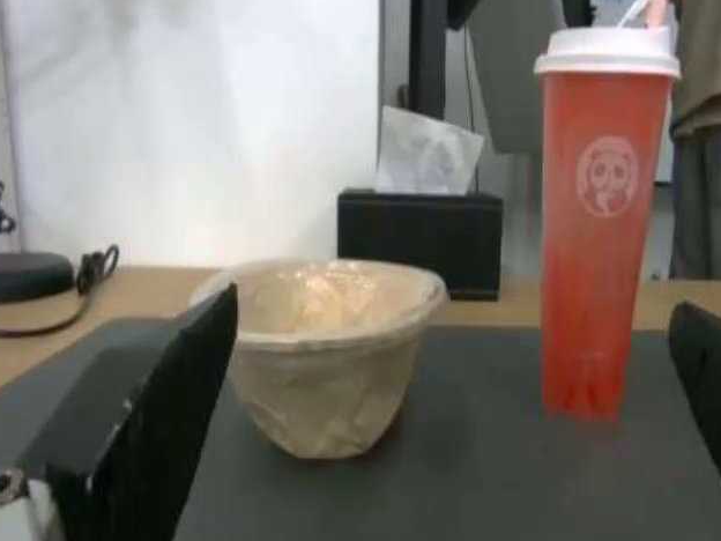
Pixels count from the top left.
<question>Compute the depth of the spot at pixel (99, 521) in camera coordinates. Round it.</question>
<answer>8cm</answer>
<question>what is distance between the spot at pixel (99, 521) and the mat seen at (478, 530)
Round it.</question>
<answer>22cm</answer>
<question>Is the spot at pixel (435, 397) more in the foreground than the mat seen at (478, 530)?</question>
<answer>no</answer>
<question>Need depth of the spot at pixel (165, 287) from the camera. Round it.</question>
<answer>75cm</answer>
